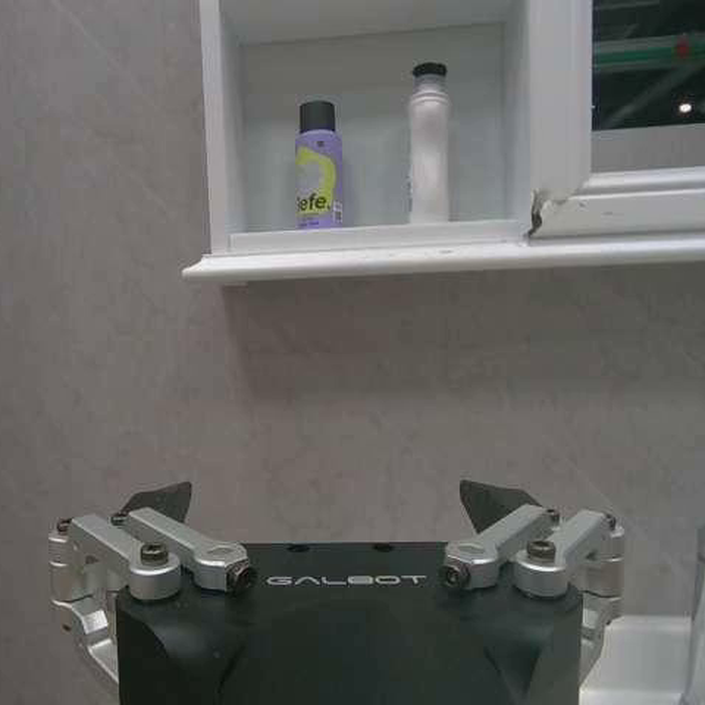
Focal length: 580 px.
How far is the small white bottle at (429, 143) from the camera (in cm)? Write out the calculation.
Actual size ≈ 3.2 cm
Opposite edges: (410, 143), (447, 143)
Size in the image = 447 − 410 = 37 px
Depth = focal length × actual size ÷ size in the image = 580 × 3.2 ÷ 37 = 50.2 cm
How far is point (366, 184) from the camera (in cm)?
58.4
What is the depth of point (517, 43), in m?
0.495
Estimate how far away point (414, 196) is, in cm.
52.1
